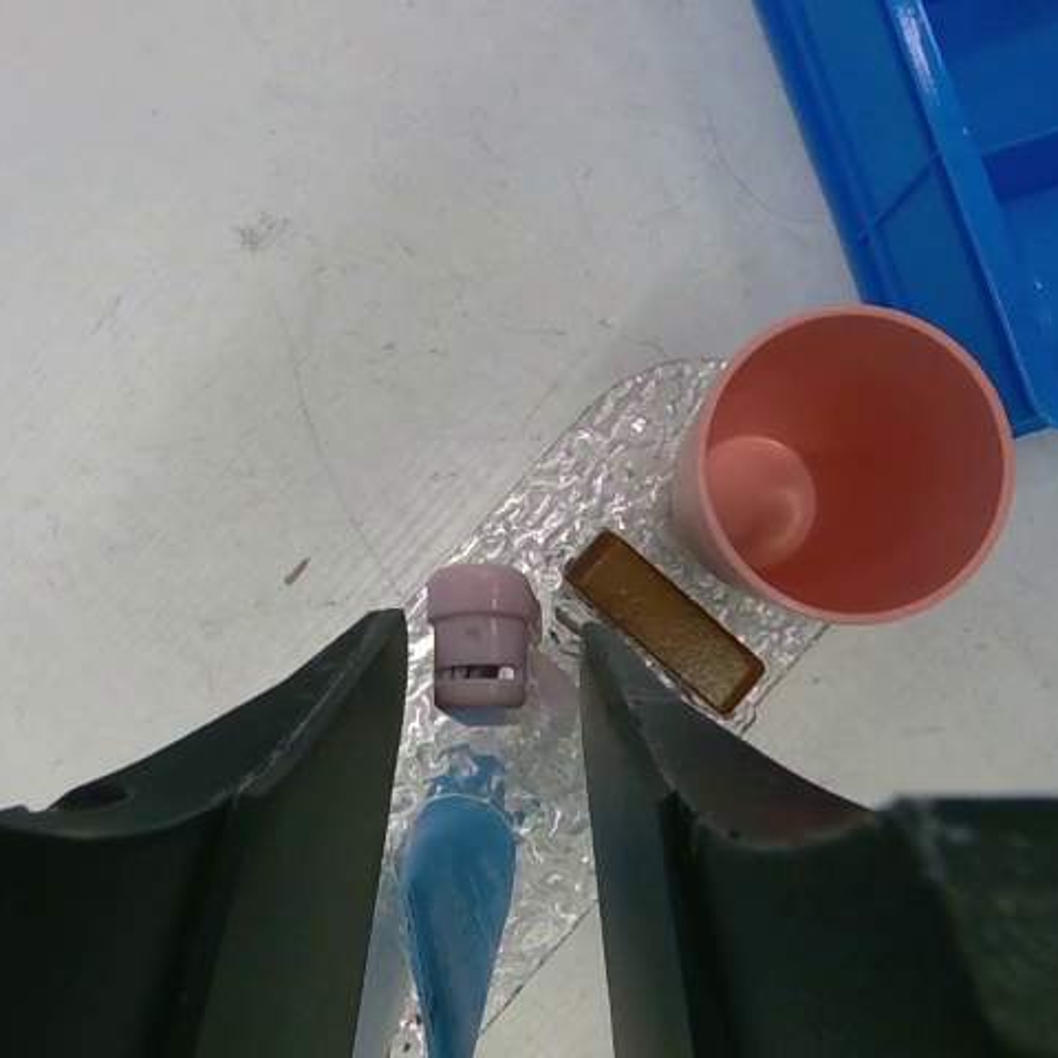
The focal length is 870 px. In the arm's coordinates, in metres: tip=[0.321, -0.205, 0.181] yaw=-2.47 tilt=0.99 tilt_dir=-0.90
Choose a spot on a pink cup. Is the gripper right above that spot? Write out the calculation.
Pink cup: at (843, 468)
Where the gripper would land: (488, 638)
Offset right in the image ~ 0.110 m
Offset up in the image ~ 0.055 m
Image right, in the arm's axes = (cos(yaw), sin(yaw)) = (cos(-2.47), sin(-2.47)) = (-0.783, -0.622)
Image up, in the arm's axes = (-sin(yaw), cos(yaw)) = (0.622, -0.783)
Move = offset right * image right + offset up * image up = 0.110 * (-0.783, -0.622) + 0.055 * (0.622, -0.783) = (-0.052, -0.111) m
New position = tip + move = (0.321, -0.205) + (-0.052, -0.111) = (0.269, -0.316) m
Length of the move = sqrt((-0.052)**2 + (-0.111)**2) = 0.123 m
Lined up (within 0.02 m)? 0.123 >= 0.02, so no
